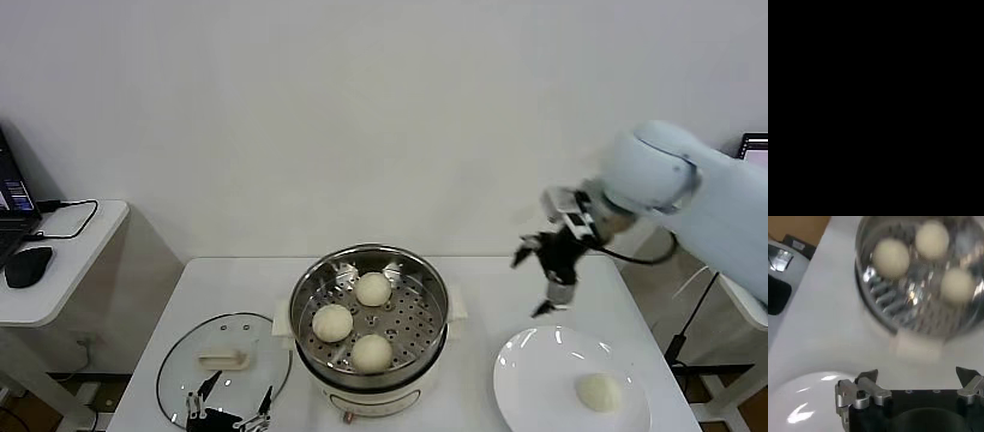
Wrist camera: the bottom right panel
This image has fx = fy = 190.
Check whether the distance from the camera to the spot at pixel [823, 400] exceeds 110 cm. no
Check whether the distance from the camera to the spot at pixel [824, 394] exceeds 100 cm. no
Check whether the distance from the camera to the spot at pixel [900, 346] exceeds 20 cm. yes
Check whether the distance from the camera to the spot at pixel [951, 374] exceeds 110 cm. no
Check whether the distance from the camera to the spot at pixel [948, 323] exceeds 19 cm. yes
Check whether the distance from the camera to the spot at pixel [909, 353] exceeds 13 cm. yes
